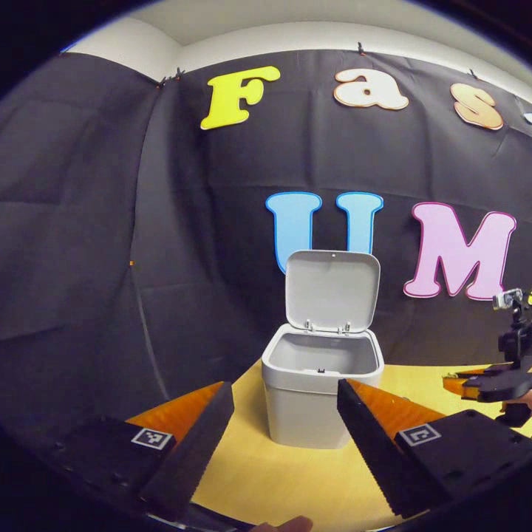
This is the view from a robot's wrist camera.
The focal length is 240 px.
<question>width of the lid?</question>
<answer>20.4 centimetres</answer>
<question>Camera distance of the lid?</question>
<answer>49.7 centimetres</answer>
